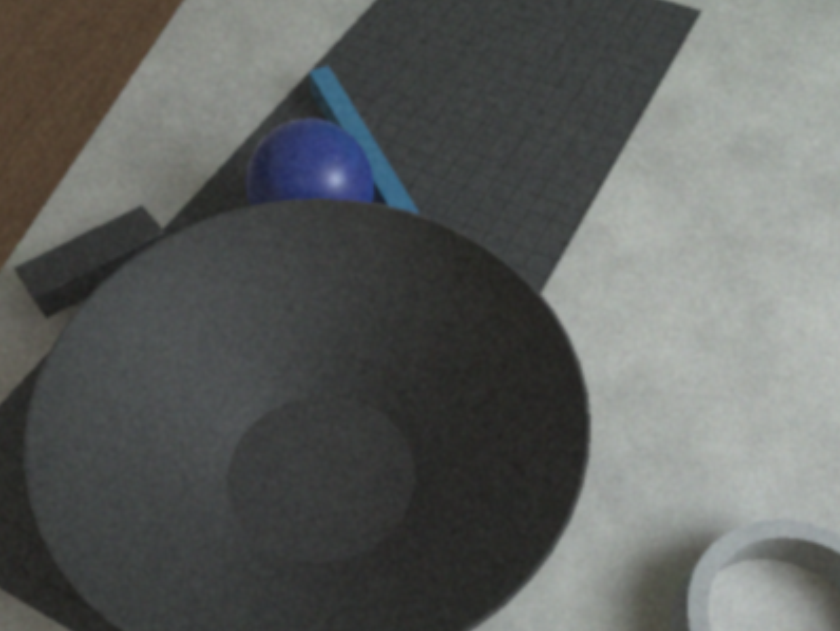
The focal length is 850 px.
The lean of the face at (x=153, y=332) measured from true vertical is 43°.
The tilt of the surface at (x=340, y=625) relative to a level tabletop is 42°.
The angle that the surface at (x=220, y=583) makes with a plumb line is 51°.
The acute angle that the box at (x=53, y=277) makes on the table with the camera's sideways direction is 39°.
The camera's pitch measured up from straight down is 38°.
